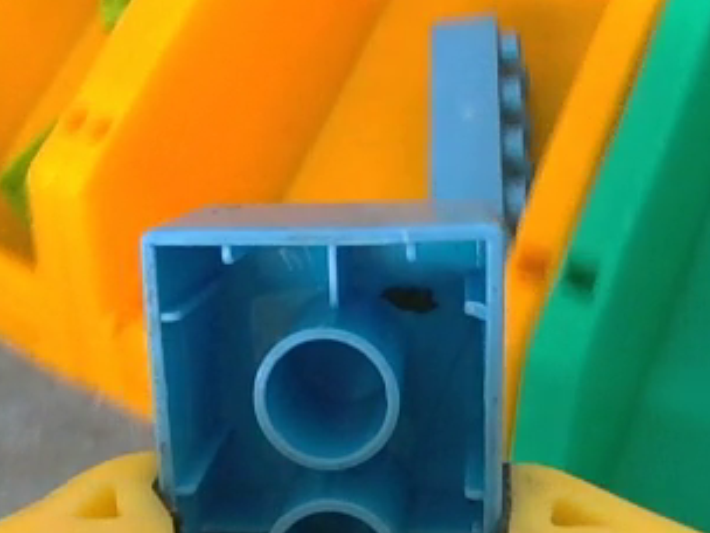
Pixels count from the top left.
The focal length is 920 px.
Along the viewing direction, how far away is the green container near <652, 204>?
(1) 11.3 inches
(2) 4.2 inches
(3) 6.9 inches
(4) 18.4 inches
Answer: (3) 6.9 inches
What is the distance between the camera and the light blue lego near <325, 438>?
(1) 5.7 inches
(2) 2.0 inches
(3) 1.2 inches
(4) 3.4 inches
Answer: (4) 3.4 inches
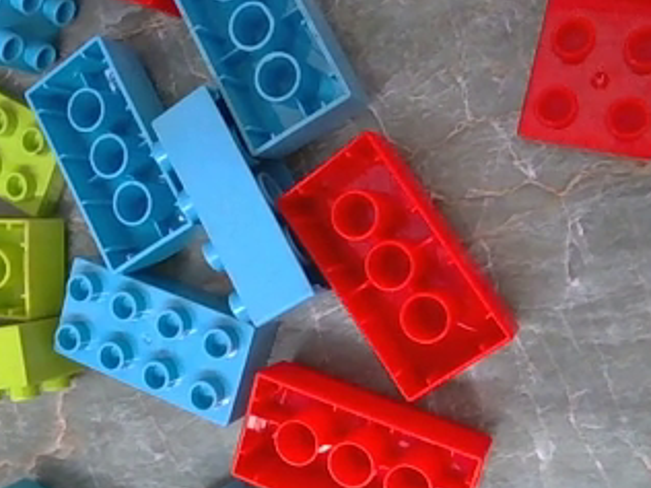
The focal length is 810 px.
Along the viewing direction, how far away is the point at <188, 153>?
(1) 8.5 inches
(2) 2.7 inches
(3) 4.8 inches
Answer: (1) 8.5 inches
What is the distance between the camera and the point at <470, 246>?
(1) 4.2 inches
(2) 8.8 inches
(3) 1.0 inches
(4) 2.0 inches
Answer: (2) 8.8 inches
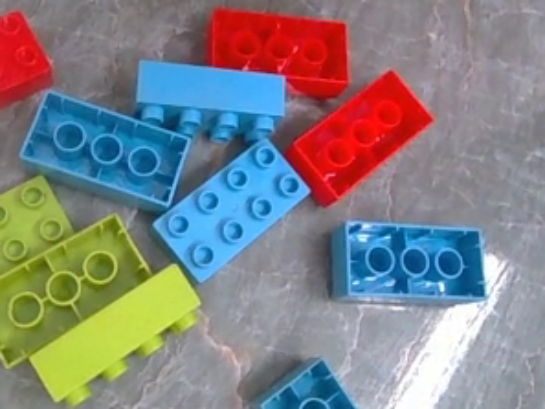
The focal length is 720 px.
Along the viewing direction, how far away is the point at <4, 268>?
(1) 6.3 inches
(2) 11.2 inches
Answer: (2) 11.2 inches
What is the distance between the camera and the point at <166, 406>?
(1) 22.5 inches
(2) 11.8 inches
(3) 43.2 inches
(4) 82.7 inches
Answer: (2) 11.8 inches
